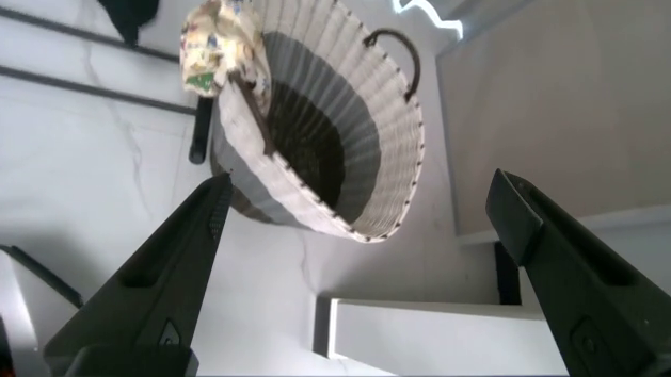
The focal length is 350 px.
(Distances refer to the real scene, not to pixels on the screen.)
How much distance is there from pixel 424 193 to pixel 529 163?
350mm

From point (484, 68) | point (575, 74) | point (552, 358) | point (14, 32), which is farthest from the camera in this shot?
point (484, 68)

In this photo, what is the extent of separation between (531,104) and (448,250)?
56.2 cm

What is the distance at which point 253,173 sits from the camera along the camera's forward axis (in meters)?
0.622

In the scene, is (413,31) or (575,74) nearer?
(575,74)

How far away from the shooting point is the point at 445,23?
152.2 centimetres

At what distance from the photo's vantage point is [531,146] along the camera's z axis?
108.0 cm

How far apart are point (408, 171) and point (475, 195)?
67.8cm

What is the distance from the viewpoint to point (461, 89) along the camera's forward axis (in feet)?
4.395

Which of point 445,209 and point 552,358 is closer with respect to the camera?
point 552,358

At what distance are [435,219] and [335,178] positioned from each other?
0.511 metres

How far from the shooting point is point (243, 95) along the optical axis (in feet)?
1.621

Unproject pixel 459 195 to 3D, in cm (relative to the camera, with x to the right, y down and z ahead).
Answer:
(46.2, 2.6, 128.0)

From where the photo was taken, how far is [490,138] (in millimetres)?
1206

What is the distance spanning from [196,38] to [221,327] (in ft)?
2.148

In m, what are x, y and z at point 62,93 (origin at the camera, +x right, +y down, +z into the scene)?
(-0.627, -0.219, 0.776)

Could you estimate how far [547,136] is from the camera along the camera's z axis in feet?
3.424

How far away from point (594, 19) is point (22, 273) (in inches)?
56.78

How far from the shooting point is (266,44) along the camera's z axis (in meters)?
0.767

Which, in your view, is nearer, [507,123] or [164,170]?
[164,170]

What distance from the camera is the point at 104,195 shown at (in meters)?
0.775

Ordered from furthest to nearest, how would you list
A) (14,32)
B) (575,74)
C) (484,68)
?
(484,68), (575,74), (14,32)

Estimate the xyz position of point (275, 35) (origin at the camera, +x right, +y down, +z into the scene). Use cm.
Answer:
(-12.9, -33.2, 74.3)
